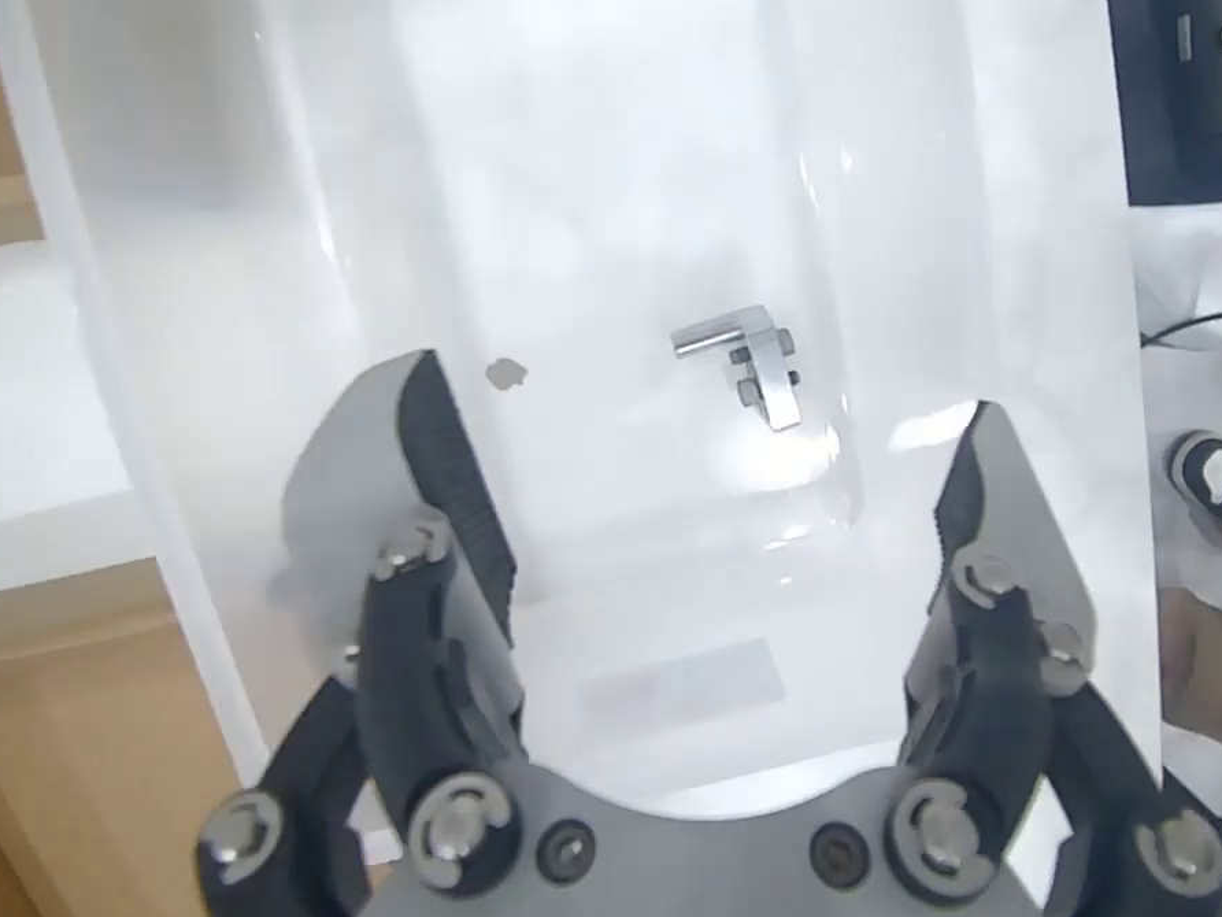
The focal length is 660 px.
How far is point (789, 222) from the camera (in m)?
0.235
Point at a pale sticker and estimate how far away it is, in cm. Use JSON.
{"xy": [682, 679], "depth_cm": 26.0}
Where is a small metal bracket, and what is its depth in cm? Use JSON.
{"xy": [769, 361], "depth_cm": 23.1}
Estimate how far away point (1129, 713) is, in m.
0.286
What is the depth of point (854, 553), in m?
0.259
